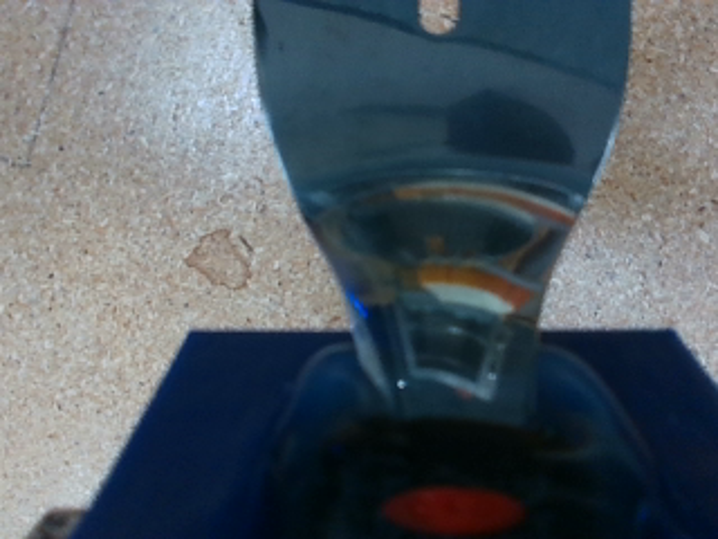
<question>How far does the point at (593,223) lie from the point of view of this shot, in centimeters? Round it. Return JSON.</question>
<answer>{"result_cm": 18}</answer>
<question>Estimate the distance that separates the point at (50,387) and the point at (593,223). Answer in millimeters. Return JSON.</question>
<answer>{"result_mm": 162}</answer>
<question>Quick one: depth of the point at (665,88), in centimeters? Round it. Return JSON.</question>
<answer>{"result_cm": 17}</answer>
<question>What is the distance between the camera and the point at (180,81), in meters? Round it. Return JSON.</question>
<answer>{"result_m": 0.18}</answer>
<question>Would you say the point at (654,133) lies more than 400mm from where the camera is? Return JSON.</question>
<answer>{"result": false}</answer>
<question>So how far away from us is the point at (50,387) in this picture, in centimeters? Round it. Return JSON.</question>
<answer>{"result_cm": 21}</answer>
